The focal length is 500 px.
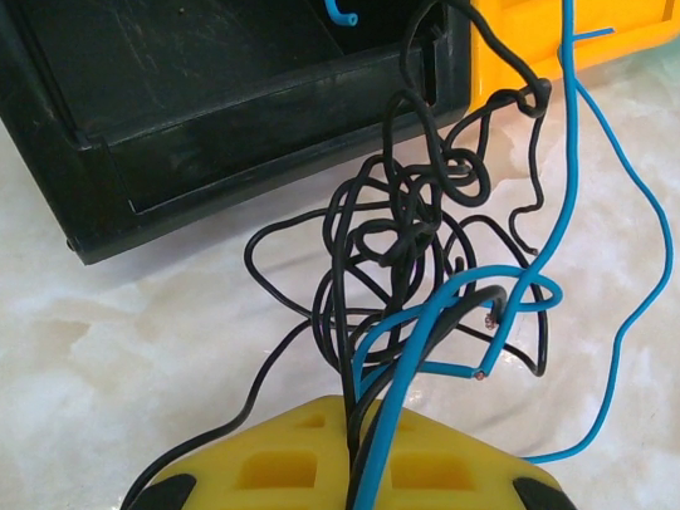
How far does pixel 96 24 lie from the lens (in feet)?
0.56

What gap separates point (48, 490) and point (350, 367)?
8.9cm

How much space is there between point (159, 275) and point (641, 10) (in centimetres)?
19.7

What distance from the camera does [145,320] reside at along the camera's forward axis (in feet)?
0.46

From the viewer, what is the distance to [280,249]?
15.6 centimetres

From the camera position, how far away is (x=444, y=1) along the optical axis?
0.13 meters

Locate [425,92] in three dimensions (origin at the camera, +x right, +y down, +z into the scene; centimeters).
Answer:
(2.6, -4.9, 14.6)

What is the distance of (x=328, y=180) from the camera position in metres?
0.17

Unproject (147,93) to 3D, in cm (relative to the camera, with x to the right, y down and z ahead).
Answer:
(-6.4, -5.4, 16.4)

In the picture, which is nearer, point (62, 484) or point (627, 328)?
point (62, 484)

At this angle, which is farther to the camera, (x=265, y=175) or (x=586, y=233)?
(x=586, y=233)

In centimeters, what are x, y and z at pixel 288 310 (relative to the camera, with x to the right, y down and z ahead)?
(-1.5, 1.7, 14.9)

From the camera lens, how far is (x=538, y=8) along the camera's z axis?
15.6cm

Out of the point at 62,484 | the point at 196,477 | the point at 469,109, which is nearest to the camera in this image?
the point at 196,477

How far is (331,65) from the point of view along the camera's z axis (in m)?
0.13

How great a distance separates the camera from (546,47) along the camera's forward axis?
162 millimetres

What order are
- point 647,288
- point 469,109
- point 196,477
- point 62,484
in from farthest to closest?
1. point 647,288
2. point 469,109
3. point 62,484
4. point 196,477

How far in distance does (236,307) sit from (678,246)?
0.559 ft

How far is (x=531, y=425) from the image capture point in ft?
0.49

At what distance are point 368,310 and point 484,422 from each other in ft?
0.16

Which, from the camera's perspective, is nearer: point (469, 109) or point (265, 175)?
point (265, 175)

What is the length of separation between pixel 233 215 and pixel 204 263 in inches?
0.72

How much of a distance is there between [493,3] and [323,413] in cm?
12.4
